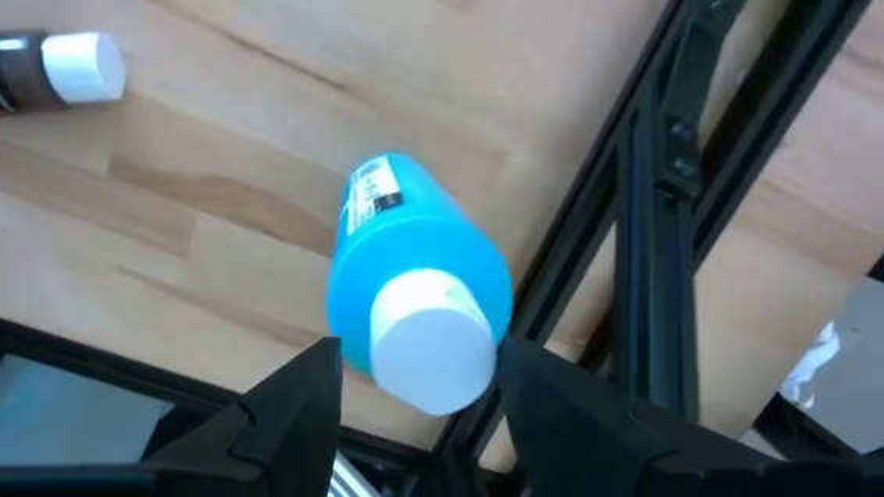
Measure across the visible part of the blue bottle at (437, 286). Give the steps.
Physical size ≈ 4.8 cm
Endpoints: (331, 270), (512, 298)
Size in pixels = √((512 - 331)² + (298 - 270)²) = 183 px
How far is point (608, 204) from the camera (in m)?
0.247
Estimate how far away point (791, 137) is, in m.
0.255
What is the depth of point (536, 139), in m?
0.252
